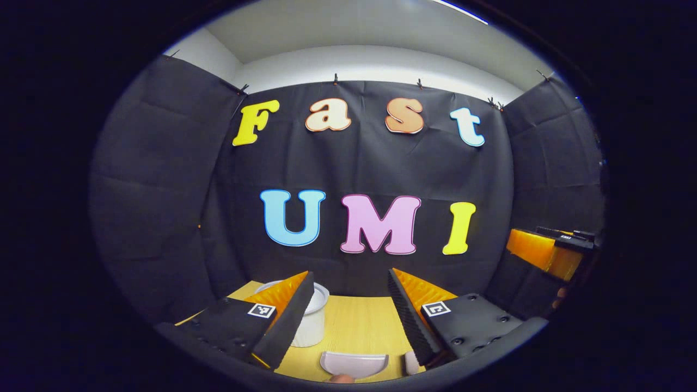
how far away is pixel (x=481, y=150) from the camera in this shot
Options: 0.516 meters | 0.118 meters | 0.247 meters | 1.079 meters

0.516 meters

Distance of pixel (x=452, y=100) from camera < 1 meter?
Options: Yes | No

Yes

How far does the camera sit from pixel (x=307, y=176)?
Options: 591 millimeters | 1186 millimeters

591 millimeters

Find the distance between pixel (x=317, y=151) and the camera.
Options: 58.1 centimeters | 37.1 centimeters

58.1 centimeters

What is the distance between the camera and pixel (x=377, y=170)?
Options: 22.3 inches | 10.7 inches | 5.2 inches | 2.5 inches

22.3 inches

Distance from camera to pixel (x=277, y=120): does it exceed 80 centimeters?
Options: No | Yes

No

